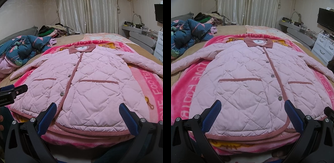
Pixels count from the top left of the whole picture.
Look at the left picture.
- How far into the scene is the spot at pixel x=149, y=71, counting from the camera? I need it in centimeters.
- 31.0 centimeters.
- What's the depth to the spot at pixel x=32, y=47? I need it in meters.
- 0.815 meters.
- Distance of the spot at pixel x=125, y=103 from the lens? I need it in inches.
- 7.3 inches.
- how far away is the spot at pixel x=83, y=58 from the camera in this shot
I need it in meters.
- 0.466 meters.
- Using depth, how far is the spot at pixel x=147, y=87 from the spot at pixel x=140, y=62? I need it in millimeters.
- 166 millimeters.
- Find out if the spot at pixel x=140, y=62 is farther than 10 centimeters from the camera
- Yep.
